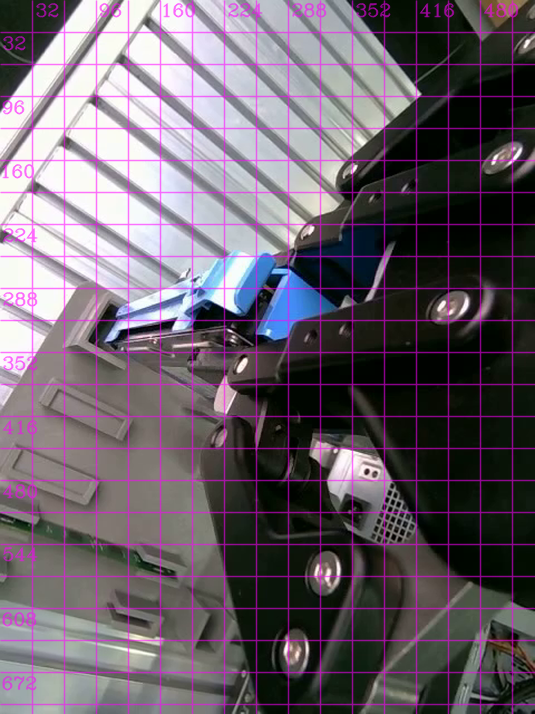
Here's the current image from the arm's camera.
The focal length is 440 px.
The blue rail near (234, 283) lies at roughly 5 in from the camera.
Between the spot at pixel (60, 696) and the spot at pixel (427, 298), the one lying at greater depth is the spot at pixel (60, 696).
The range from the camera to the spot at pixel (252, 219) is 15 in.
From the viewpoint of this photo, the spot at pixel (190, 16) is 14 in away.
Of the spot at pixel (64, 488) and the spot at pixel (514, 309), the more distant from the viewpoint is the spot at pixel (64, 488).
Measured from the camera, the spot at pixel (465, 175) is 3 in away.
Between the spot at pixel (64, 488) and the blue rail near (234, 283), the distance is 9 in.
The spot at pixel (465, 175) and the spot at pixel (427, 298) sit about 1 in from each other.
